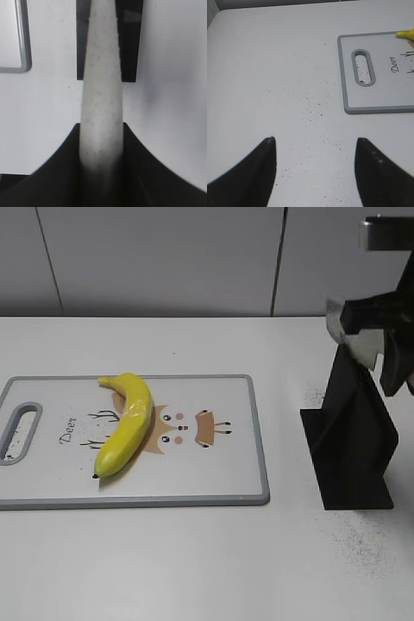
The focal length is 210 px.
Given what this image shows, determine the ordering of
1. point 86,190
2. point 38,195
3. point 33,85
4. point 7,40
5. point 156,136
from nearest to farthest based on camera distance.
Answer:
point 38,195 < point 86,190 < point 7,40 < point 33,85 < point 156,136

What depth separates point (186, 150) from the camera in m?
0.329

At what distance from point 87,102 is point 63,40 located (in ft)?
0.658

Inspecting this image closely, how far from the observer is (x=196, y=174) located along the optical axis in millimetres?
346

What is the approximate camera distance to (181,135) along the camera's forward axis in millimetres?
319

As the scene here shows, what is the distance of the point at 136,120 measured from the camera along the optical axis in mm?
310

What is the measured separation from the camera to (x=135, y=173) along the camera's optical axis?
73mm

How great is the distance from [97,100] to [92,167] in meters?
0.027

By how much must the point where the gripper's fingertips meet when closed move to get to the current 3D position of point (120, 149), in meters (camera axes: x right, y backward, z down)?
(0.008, 0.032, -0.002)

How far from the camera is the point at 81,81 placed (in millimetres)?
290

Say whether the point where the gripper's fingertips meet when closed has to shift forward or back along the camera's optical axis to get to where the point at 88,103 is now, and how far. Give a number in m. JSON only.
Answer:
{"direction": "back", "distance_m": 0.032}

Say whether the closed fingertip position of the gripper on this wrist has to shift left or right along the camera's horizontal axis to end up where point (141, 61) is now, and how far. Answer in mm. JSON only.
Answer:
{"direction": "right", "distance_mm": 51}

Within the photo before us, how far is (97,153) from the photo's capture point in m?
0.086

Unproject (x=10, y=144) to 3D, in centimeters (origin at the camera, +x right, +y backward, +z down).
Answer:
(-14.3, -32.9, 6.2)

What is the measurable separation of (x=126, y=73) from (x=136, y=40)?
0.045 metres

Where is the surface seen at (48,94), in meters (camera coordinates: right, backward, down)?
(-0.078, -0.298, -0.013)

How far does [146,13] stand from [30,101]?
0.638 ft

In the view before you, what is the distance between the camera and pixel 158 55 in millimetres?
274

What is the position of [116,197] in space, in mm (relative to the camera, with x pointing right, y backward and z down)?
(5, -86, 38)

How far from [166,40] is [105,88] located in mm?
208

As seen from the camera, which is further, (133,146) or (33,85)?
(33,85)

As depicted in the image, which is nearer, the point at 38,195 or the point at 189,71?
the point at 38,195

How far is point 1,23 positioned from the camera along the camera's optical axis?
25.7cm

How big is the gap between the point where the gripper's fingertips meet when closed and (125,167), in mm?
36

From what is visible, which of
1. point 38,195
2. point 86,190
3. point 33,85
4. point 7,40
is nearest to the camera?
point 38,195

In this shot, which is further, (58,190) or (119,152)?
(119,152)

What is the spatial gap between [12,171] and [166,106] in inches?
10.36
